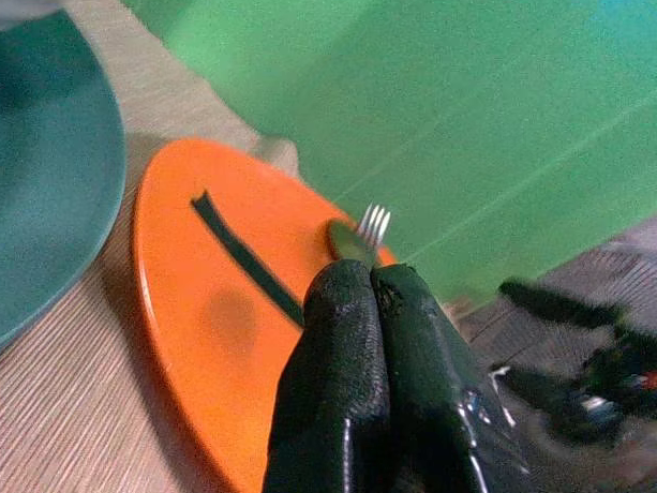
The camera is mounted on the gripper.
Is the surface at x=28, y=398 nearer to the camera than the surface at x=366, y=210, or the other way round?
The surface at x=28, y=398.

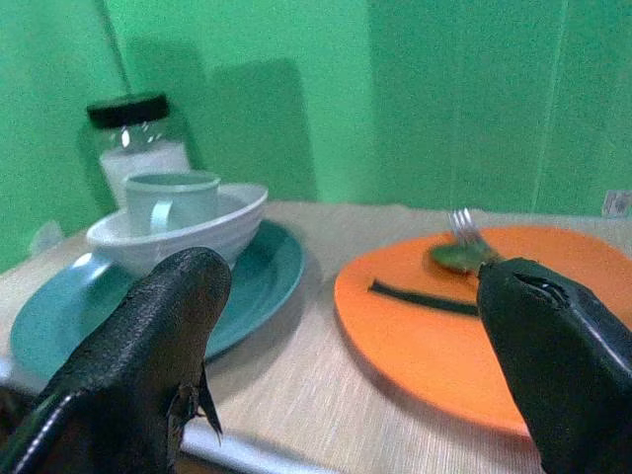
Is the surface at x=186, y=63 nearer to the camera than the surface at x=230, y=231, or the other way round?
The surface at x=230, y=231.

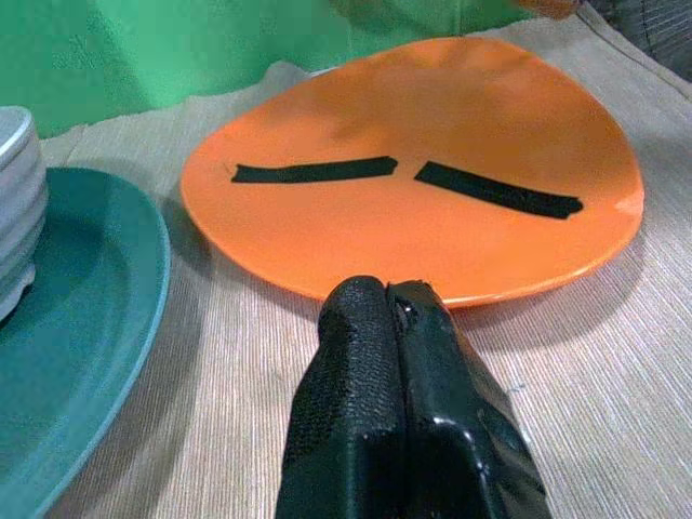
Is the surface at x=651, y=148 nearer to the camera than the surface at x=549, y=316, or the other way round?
The surface at x=549, y=316.

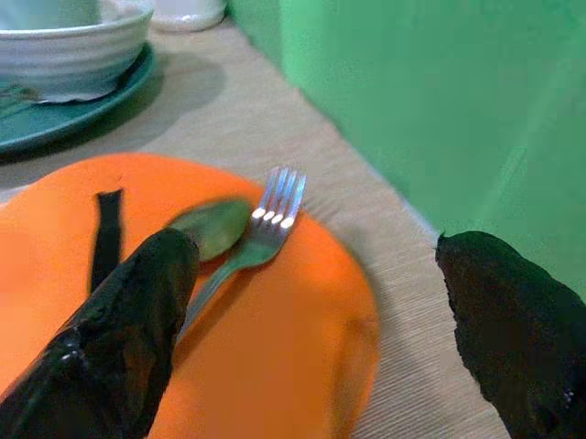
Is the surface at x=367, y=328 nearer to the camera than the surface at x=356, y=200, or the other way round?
The surface at x=367, y=328.

